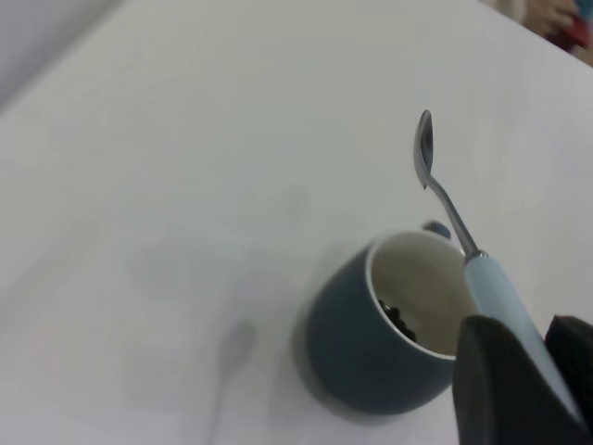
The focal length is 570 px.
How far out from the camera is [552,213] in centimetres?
57.5

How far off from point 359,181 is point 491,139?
0.200 metres

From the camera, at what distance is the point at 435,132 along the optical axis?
0.583 meters

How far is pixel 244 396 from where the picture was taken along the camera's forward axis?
1.132ft

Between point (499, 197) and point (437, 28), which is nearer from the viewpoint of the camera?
point (499, 197)

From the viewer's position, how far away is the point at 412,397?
32.0 cm

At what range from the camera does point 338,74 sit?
576 millimetres

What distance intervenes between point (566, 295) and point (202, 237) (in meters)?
0.329

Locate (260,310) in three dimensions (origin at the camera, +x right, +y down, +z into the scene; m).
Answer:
(-0.028, 0.055, 0.383)

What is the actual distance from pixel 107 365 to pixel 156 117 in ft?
0.679

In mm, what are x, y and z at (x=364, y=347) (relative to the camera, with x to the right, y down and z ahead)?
(33, 64, 306)

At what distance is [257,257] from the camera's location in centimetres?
40.7

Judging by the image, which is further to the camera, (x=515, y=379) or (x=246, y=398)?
(x=246, y=398)

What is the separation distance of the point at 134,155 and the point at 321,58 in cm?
24.7

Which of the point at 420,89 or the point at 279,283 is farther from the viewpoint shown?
the point at 420,89

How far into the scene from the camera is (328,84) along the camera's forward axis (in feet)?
1.837

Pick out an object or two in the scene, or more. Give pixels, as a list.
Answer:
- blue spoon [495, 289]

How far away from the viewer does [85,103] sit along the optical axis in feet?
1.416
